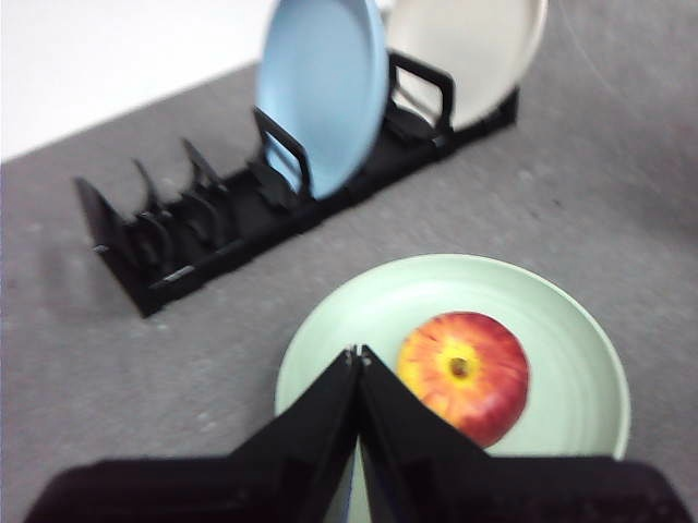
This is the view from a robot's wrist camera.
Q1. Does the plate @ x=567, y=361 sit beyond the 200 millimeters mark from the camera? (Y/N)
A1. Y

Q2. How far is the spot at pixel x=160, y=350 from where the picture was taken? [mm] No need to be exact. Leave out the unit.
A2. 380

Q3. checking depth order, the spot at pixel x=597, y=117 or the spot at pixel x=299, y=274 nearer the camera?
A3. spot at pixel x=299, y=274

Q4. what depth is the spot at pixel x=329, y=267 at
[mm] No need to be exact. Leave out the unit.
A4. 415

